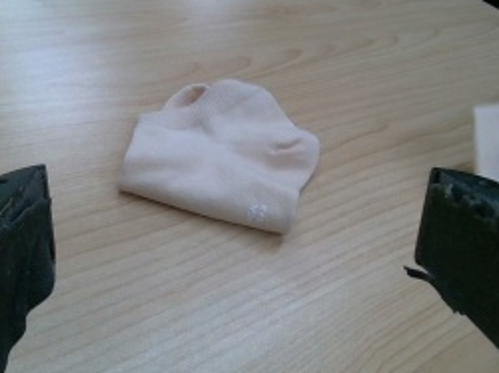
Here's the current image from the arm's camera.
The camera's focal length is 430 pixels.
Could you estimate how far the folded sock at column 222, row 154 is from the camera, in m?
0.211
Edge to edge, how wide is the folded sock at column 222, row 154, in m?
0.093
